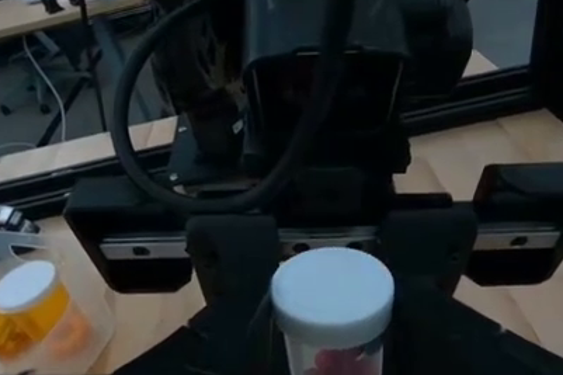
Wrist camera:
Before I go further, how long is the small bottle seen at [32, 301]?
about 7.6 centimetres
